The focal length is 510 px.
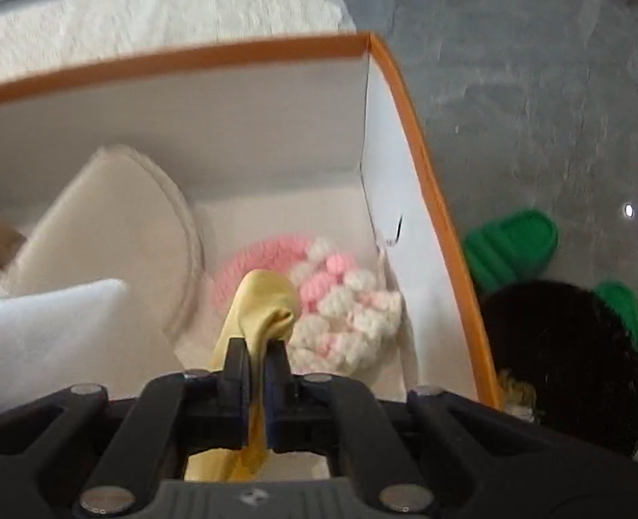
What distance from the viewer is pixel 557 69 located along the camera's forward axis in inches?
41.38

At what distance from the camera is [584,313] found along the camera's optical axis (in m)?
0.537

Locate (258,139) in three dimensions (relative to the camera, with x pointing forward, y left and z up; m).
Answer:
(0.287, 0.034, 0.069)

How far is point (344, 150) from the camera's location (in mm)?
303

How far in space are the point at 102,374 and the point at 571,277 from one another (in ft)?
2.649

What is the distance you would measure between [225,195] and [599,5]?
1.468 m

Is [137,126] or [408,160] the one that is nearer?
[408,160]

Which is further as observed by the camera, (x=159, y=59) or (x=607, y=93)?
(x=607, y=93)

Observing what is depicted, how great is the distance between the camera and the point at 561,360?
567 mm

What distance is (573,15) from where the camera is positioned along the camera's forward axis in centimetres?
117.8

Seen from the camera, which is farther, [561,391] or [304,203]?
[561,391]

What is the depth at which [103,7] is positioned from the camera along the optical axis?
0.449 meters

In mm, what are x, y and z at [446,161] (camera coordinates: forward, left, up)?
(904, -235, 176)

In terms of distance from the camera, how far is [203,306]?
0.279 meters

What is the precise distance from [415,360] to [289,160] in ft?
0.462

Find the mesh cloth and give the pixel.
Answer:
[29,345]

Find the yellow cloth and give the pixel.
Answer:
(260,311)

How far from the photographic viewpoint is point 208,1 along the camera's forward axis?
450 mm

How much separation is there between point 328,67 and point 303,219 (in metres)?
0.097
